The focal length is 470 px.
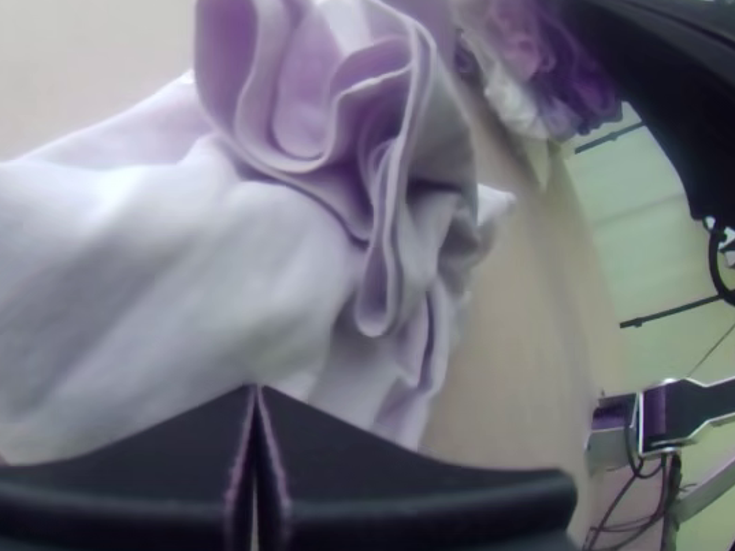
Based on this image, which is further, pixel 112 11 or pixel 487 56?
pixel 487 56

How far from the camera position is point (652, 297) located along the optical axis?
1779 mm

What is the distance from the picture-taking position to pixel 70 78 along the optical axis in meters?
0.148

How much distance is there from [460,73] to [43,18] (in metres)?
0.377

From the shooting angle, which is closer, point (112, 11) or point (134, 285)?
point (134, 285)

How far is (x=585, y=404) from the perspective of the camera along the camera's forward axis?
1.655ft

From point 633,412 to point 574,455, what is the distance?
97 millimetres

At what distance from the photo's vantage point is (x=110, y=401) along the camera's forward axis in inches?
3.47

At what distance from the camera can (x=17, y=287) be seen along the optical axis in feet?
0.253

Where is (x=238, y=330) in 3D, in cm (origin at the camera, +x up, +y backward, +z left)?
(-1.3, -10.5, 2.9)

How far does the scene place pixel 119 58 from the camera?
6.57 inches

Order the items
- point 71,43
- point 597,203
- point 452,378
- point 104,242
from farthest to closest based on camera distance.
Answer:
point 597,203
point 452,378
point 71,43
point 104,242

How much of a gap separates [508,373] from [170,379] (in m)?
0.307

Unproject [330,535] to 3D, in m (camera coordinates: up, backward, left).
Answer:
(-0.024, -0.039, 0.002)

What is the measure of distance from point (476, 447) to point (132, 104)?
286 millimetres

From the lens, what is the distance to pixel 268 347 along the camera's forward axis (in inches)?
4.33

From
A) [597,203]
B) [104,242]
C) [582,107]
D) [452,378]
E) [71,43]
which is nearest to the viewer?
[104,242]

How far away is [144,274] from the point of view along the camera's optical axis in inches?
3.69

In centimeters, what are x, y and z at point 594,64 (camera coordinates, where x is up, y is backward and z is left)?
(19.0, -37.6, -22.4)

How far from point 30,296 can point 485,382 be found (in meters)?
0.297

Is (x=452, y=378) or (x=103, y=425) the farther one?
(x=452, y=378)

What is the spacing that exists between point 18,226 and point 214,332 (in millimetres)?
50

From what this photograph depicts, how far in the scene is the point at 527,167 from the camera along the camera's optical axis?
0.509 m
